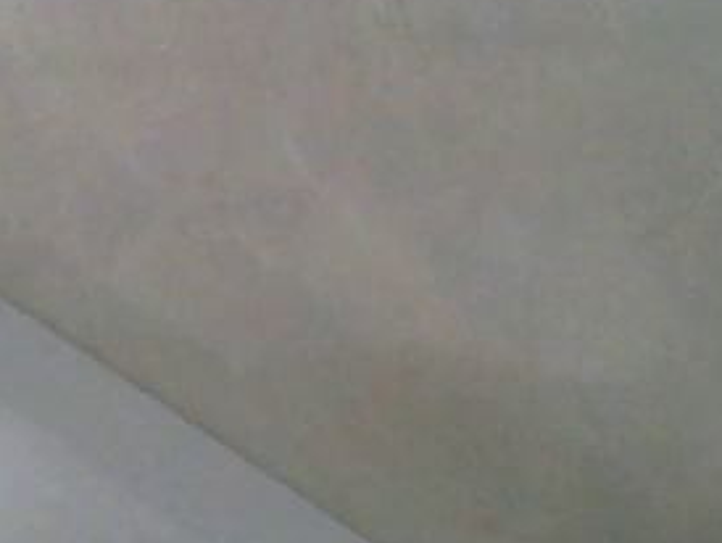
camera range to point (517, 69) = 0.11 meters.
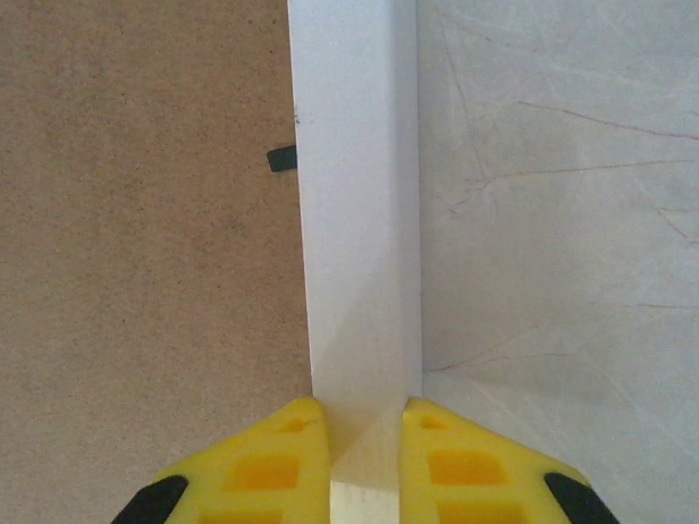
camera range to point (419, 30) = 0.09 meters.
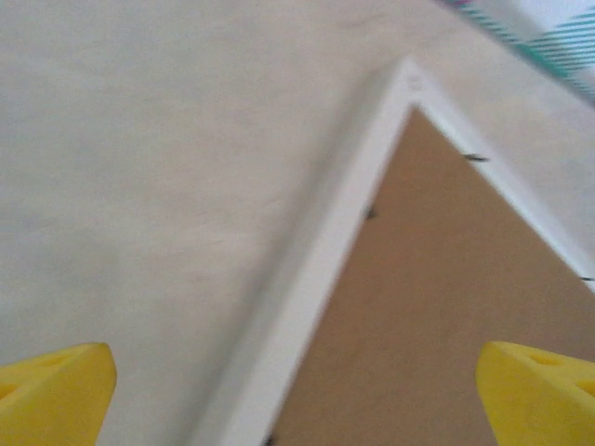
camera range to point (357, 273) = 0.19 meters.
